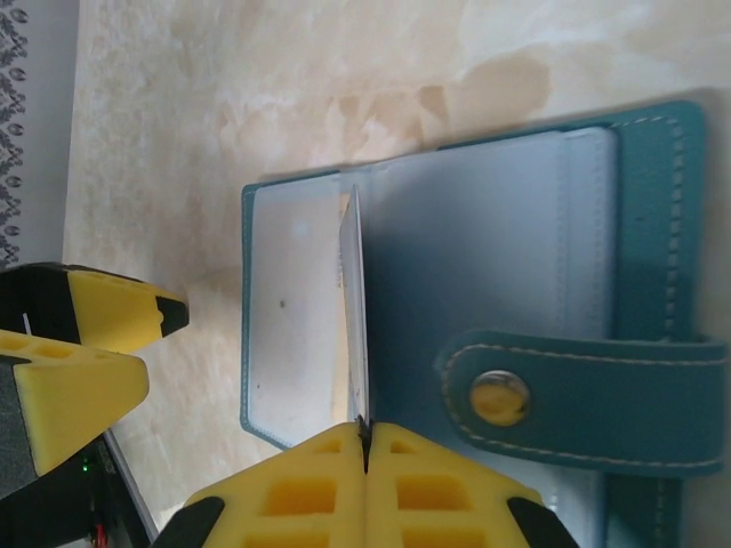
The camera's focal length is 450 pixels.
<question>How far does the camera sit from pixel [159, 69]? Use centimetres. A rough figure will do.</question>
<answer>Approximately 29 cm.</answer>
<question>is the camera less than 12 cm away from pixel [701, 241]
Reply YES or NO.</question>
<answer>YES</answer>
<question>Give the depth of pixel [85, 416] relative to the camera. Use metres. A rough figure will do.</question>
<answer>Looks like 0.14 m.</answer>
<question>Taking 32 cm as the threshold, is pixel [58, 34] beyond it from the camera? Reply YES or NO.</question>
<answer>YES</answer>
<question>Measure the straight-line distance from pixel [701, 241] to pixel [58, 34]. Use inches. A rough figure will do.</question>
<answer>Roughly 25 in.</answer>
